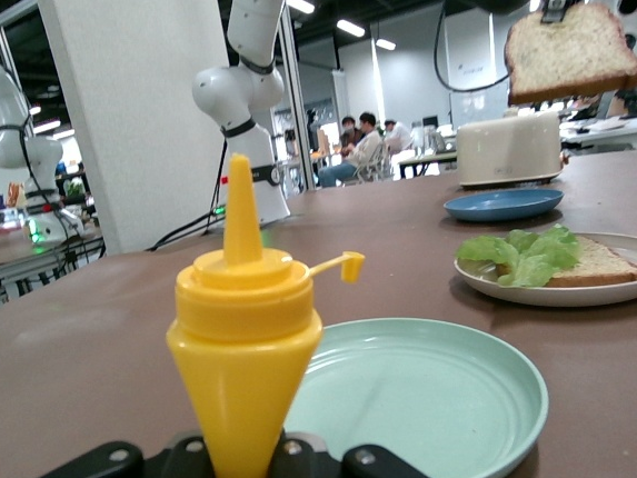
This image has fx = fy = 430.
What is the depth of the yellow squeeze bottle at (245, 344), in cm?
11.3
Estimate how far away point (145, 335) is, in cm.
50.3
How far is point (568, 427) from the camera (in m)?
0.245
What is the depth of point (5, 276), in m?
1.349
